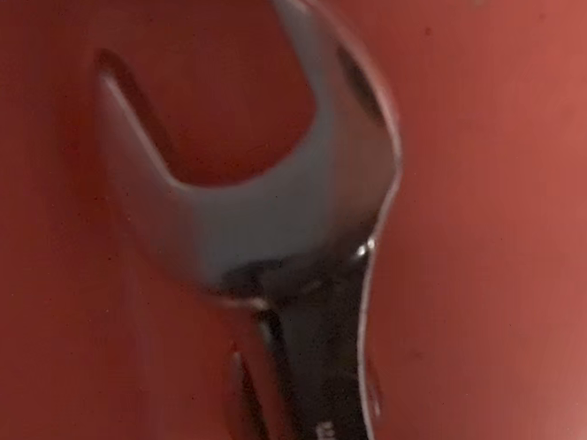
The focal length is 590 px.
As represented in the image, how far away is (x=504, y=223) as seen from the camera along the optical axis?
78mm

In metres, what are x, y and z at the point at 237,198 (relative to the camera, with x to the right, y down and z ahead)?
(-0.007, -0.002, 0.079)

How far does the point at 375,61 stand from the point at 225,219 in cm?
2.7

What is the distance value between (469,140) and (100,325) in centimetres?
5.9

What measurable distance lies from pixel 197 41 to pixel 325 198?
0.027 metres

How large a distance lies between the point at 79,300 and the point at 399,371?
0.047 metres

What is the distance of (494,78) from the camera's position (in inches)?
2.89

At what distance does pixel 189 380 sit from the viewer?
9.7cm

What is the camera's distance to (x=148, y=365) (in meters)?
0.098

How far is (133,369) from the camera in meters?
0.097

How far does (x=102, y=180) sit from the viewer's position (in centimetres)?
9.3

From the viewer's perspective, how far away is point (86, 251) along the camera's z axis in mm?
90

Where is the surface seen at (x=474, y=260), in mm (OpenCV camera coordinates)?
(26, 5, 80)

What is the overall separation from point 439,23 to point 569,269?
36mm

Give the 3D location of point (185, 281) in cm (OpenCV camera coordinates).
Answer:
(-1.4, 0.8, 8.4)

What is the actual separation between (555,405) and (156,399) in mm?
63

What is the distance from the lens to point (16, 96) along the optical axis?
0.267 ft

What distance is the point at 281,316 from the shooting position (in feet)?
0.262
